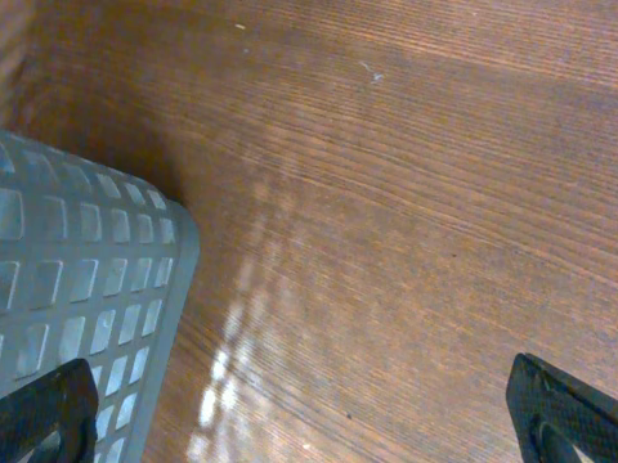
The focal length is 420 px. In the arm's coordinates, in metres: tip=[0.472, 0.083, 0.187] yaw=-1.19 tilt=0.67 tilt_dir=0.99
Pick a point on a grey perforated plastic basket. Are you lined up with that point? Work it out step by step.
Grey perforated plastic basket: at (44, 245)
Spot straight below the gripper: (425, 308)
Gap right in the picture ~ -0.153 m
Gap up in the picture ~ 0.034 m
Picture right, in the arm's axes = (cos(yaw), sin(yaw)) = (cos(-1.19), sin(-1.19)) = (0.372, -0.928)
Picture up, in the arm's axes = (-sin(yaw), cos(yaw)) = (0.928, 0.372)
Move = gap right * picture right + gap up * picture up = -0.153 * (0.372, -0.928) + 0.034 * (0.928, 0.372) = (-0.025, 0.155) m
Target = tip + move = (0.472, 0.083) + (-0.025, 0.155) = (0.447, 0.238) m
Length of the move = sqrt((-0.025)**2 + 0.155**2) = 0.157 m
Lined up (within 0.02 m)? 0.157 >= 0.02, so no
